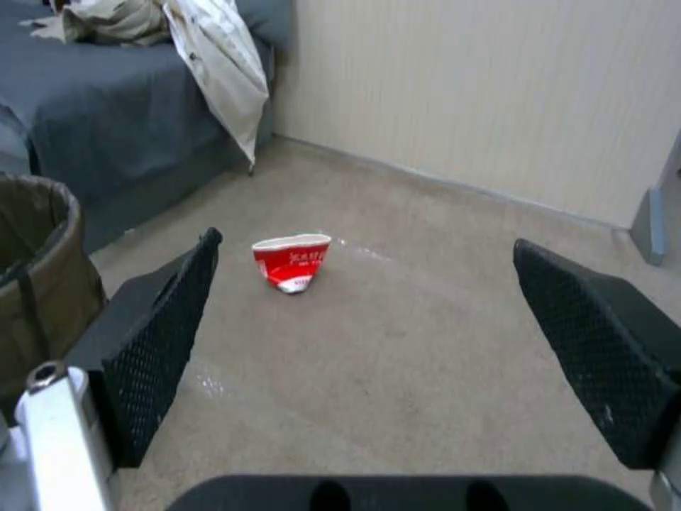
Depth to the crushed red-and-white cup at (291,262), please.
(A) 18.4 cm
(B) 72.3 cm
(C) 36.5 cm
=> B
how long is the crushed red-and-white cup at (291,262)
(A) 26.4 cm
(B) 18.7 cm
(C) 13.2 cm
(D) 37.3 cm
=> C
